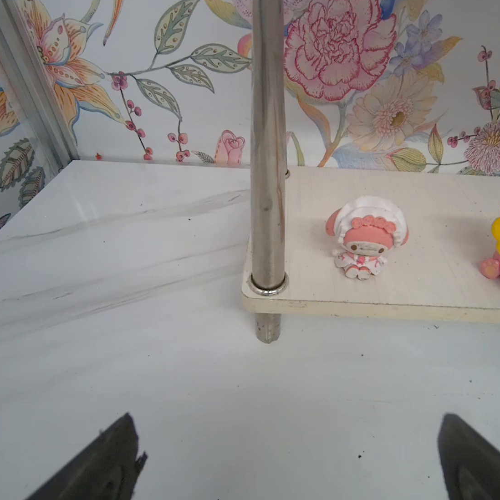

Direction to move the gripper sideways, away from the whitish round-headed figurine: left.
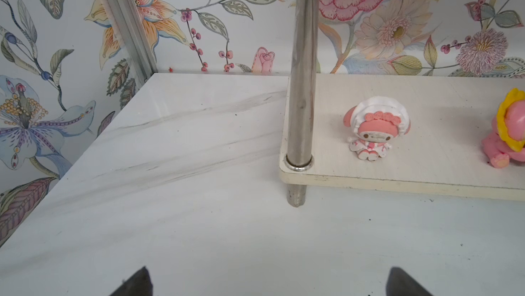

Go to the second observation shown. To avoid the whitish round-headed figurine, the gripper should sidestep left.
